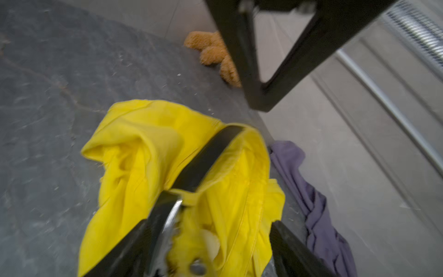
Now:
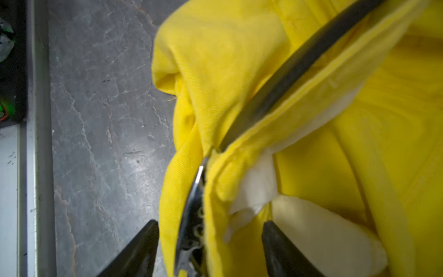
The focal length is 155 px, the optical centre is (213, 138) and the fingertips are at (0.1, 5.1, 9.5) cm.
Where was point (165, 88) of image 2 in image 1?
[92, 155]
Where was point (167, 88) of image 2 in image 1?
[95, 155]
